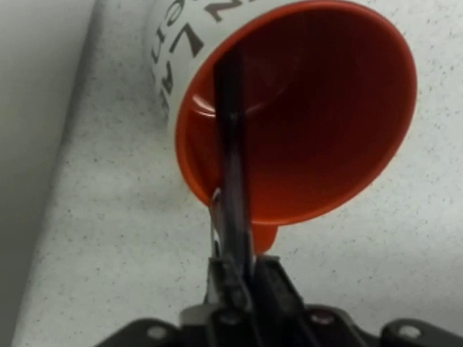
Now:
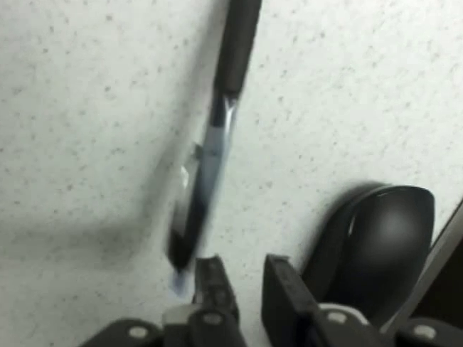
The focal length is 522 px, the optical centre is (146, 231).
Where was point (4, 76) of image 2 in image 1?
hidden
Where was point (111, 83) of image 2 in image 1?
hidden
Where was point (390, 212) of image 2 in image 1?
out of view
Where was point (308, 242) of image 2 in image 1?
out of view
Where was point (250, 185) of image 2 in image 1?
out of view
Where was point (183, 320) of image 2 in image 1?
on the gripper
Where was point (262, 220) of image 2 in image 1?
out of view
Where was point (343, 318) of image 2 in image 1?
on the gripper
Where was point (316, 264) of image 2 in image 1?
out of view
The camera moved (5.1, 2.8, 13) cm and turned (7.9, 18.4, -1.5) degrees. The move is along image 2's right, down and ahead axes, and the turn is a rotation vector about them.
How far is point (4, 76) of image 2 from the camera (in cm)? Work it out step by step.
In image 1: hidden, so can't triangulate
Estimated depth ~ 17.5 cm
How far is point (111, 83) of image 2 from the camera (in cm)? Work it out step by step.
In image 1: hidden, so can't triangulate
Estimated depth ~ 19.0 cm
